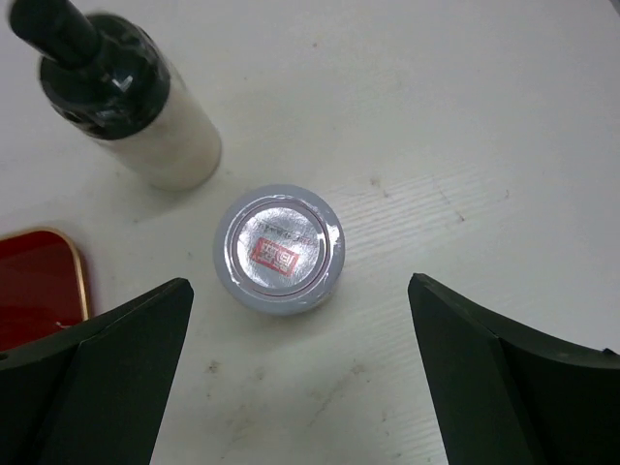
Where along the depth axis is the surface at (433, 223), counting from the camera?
It's roughly 10.6 in from the lens.
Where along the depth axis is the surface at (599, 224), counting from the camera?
It's roughly 10.4 in from the lens.
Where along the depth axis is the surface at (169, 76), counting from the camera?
It's roughly 7.8 in from the lens.
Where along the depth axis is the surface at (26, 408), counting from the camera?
It's roughly 2.5 in from the lens.
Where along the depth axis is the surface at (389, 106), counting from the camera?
It's roughly 11.3 in from the lens.
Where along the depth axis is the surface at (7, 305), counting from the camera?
It's roughly 10.6 in from the lens.
